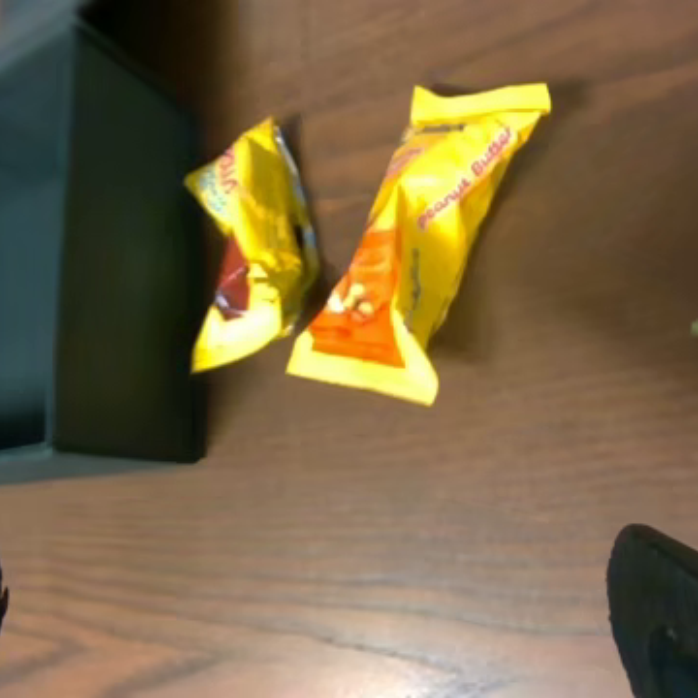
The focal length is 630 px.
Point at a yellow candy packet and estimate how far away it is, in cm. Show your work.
Position in the image: (359, 349)
Opposite edges: (359, 386), (475, 94)
Apparent size = √((475 - 359)² + (386 - 94)²) = 314 px
Actual size ≈ 11.1 cm
Depth = focal length × actual size / apparent size = 630 × 11.1 / 314 = 22.3 cm
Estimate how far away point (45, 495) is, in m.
0.326
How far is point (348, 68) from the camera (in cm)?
28.6
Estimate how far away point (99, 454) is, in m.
0.229
